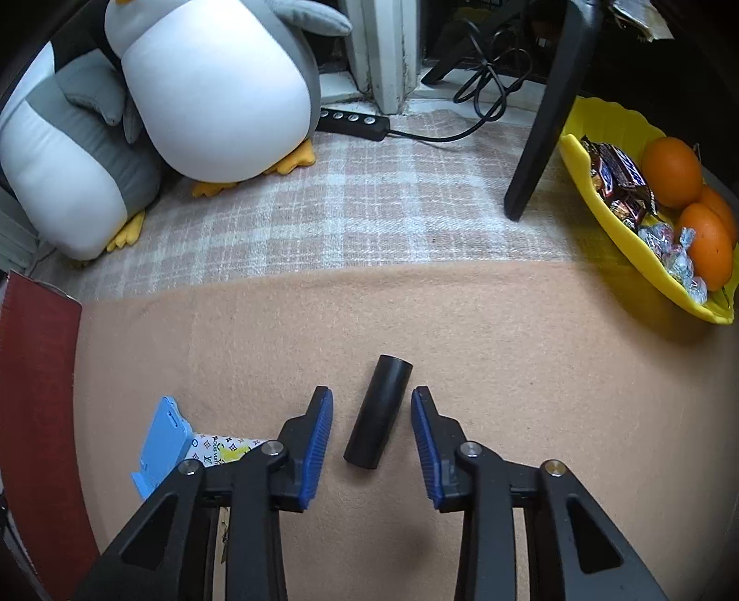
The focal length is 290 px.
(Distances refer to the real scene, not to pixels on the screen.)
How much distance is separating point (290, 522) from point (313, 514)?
1.5 centimetres

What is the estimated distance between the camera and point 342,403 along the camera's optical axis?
136mm

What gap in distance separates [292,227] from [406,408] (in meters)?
0.127

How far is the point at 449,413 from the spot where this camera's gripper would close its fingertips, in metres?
0.038

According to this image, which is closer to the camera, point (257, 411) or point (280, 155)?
point (257, 411)

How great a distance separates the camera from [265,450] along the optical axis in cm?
7.5

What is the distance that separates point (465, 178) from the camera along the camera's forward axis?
16.9cm

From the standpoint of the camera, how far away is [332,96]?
19.2 cm

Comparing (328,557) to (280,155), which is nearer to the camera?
(328,557)

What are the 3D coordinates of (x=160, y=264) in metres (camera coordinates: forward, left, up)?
(0.174, 0.164, 0.044)

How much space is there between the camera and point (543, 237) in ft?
0.499

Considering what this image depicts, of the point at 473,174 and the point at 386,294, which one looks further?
the point at 473,174

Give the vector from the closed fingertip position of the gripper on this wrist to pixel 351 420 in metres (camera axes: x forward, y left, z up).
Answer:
(0.004, 0.011, -0.012)

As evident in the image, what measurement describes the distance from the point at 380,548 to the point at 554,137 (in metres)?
0.239

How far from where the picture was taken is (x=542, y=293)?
0.142 m

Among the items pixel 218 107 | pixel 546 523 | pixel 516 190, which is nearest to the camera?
pixel 546 523

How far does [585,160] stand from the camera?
9.7 centimetres

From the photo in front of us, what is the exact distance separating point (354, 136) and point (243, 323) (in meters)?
0.162

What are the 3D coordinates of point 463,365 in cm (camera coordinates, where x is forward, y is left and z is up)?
(13.6, -4.6, -2.3)

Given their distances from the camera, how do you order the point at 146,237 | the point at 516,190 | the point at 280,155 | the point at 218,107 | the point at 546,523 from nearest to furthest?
1. the point at 546,523
2. the point at 218,107
3. the point at 516,190
4. the point at 280,155
5. the point at 146,237

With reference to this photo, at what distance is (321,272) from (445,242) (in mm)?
72

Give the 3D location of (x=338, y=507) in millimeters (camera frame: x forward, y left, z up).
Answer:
(121, 17, -94)

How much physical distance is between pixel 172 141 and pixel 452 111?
0.706ft

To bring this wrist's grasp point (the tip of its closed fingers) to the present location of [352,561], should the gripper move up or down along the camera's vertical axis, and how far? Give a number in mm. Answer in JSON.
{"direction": "down", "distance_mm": 91}

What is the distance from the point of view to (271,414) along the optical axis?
0.137 metres

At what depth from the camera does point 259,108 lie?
123 millimetres

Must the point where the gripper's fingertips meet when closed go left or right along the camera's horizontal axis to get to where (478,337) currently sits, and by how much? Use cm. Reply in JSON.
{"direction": "right", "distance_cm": 5.4}
